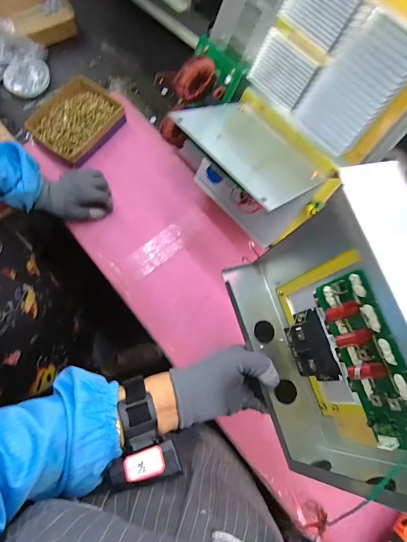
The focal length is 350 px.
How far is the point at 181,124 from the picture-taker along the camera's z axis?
460 mm

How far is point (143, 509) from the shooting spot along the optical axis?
33.0 cm

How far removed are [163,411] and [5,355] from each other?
0.38 m

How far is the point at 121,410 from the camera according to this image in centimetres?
35.0

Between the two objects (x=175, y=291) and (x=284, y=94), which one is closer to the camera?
(x=284, y=94)

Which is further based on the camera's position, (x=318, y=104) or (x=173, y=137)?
(x=173, y=137)

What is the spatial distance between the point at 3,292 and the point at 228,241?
39.7 cm

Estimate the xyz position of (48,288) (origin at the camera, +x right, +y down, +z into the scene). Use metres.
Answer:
(-0.318, 0.036, 0.716)

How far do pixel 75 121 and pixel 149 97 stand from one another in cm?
17.9

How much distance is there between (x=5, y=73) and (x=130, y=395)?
2.637 ft

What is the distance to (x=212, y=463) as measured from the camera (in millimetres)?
451

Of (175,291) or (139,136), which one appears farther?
(139,136)

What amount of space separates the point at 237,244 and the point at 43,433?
0.46 metres

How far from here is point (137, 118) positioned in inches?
30.35

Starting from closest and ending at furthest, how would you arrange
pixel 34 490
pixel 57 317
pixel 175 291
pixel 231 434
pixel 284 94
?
pixel 34 490, pixel 284 94, pixel 231 434, pixel 175 291, pixel 57 317

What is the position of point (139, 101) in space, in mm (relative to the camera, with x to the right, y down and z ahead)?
(-146, -382, 787)

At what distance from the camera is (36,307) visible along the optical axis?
2.149 feet

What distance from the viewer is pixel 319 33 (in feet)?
1.46

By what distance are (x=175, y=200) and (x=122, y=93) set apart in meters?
0.31

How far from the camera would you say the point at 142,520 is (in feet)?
1.05

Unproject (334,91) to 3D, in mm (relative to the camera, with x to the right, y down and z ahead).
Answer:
(168, -230, 446)

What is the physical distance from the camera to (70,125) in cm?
72.3

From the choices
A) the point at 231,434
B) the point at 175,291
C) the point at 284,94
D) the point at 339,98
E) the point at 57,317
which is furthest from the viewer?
the point at 57,317
